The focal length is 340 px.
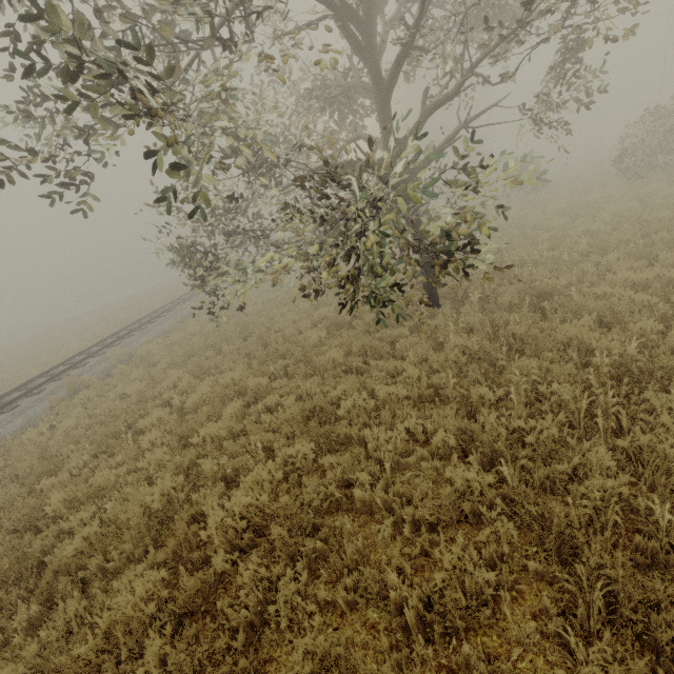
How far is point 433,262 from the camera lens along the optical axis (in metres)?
5.20

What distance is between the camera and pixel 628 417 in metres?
3.92

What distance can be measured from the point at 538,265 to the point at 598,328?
164 inches

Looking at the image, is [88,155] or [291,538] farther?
[88,155]

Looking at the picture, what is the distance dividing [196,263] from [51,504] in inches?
247

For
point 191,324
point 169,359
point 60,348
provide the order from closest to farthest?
point 169,359 → point 191,324 → point 60,348

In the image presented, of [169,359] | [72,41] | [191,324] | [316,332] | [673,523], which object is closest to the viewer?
[673,523]

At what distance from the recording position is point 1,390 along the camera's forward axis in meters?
16.3

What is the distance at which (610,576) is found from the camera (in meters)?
2.74

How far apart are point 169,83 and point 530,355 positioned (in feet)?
23.9

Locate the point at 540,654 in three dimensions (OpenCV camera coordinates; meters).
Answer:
(1.66, 2.59, 2.74)

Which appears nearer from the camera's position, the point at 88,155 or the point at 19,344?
the point at 88,155

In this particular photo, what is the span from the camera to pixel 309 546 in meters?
3.93

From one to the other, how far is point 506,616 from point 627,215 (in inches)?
529

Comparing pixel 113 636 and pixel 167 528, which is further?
pixel 167 528

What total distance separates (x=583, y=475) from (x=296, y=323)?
935cm

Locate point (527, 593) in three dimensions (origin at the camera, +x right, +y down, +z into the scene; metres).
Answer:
(1.77, 2.39, 3.14)

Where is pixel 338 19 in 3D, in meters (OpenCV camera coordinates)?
(0.03, -6.62, 7.02)

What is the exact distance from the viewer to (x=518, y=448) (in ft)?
15.4

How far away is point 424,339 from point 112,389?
35.1 ft

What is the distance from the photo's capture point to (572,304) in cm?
673
